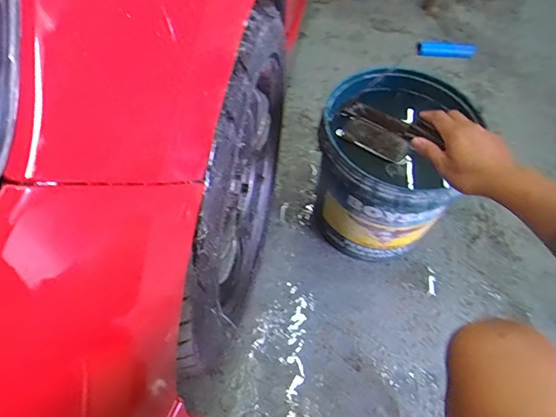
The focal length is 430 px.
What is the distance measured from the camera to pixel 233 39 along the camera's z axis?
0.406 metres

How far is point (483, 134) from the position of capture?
1.882 ft

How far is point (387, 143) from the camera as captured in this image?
0.849m

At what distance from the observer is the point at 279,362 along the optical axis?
872mm

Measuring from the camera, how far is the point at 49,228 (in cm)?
43.8

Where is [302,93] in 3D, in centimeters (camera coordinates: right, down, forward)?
(7.5, -35.3, 132.3)

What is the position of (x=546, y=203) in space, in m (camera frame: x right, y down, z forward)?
(0.308, -0.006, 0.495)

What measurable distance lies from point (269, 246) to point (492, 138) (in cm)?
55.8

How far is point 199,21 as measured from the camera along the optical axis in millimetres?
327

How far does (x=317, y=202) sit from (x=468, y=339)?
1.954ft

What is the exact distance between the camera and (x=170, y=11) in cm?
29.0

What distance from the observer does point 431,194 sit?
0.721m

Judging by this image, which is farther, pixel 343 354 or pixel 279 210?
pixel 279 210

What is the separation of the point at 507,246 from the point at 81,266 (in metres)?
0.959

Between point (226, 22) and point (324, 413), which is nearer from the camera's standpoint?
point (226, 22)

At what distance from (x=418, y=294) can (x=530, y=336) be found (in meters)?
0.440

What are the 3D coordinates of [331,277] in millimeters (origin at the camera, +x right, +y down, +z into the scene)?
(120, 156, 972)

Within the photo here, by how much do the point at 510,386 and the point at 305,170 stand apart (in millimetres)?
732

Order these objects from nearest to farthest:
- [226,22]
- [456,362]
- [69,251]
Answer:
[226,22], [69,251], [456,362]

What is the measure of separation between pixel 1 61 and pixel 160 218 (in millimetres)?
297

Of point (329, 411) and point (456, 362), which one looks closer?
point (456, 362)

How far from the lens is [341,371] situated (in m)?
0.870

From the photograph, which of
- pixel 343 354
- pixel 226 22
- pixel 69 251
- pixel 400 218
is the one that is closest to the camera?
pixel 226 22
